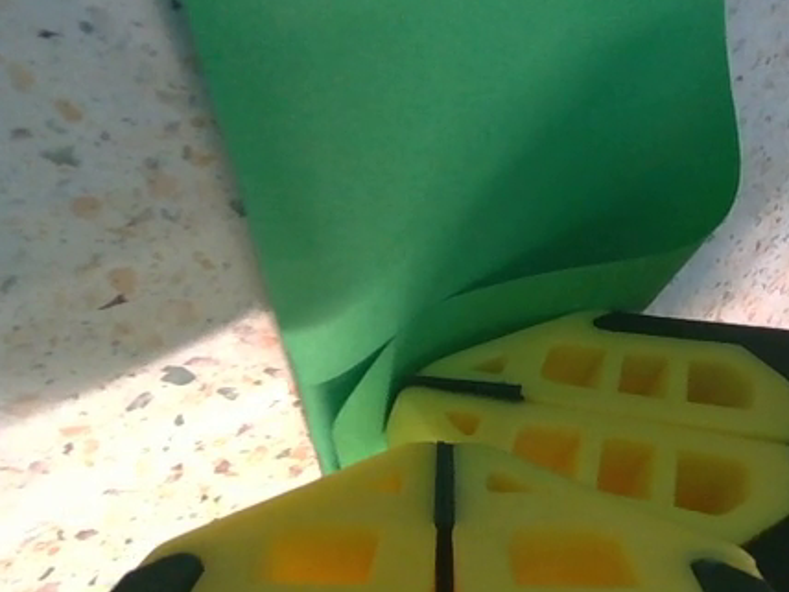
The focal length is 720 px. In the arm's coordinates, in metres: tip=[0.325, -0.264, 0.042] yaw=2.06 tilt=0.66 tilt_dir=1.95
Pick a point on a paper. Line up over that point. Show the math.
Paper: at (454, 50)
Where the gripper would land: (332, 355)
Offset right in the picture ~ 0.024 m
Offset up in the picture ~ 0.045 m
Picture right, in the arm's axes = (cos(yaw), sin(yaw)) = (cos(2.06), sin(2.06)) = (-0.470, 0.883)
Picture up, in the arm's axes = (-sin(yaw), cos(yaw)) = (-0.883, -0.470)
Move = offset right * picture right + offset up * picture up = 0.024 * (-0.470, 0.883) + 0.045 * (-0.883, -0.470) = (-0.051, 0.000) m
Goal = tip + move = (0.325, -0.264) + (-0.051, 0.000) = (0.274, -0.264) m
Distance to move = sqrt((-0.051)**2 + 0.000**2) = 0.051 m
Lined up to begin with (within 0.02 m)? 0.051 >= 0.02, so no
